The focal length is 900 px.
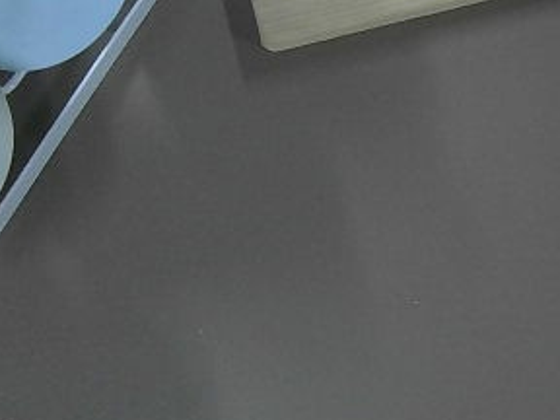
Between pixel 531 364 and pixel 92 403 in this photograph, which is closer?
pixel 531 364

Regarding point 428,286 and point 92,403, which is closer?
point 428,286

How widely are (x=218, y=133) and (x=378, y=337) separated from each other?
4.20 inches

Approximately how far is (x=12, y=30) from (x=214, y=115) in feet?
0.381

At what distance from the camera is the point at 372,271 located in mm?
372

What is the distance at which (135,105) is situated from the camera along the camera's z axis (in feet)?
1.256

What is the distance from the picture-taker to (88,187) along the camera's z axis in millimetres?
389

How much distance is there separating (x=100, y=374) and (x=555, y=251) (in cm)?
19.5

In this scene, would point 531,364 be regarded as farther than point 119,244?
No

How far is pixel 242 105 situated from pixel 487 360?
14.5 centimetres

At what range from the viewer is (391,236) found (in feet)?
1.213

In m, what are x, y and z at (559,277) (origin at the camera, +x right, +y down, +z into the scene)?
(0.113, 0.028, 0.360)

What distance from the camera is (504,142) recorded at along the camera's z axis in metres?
0.359

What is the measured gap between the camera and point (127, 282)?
0.389m

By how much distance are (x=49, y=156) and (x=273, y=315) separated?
0.371 ft

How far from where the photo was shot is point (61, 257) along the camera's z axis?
1.288 feet

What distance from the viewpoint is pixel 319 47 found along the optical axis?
369mm

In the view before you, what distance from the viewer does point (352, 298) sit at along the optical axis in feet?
1.227

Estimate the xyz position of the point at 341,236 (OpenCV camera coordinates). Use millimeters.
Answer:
(25, 11, 373)

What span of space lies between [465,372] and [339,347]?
53 mm

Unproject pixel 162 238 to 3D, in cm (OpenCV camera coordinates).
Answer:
(-4.8, 1.1, 38.5)
